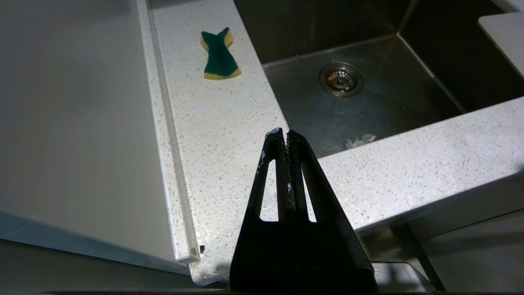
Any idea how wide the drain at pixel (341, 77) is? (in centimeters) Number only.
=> 11.5
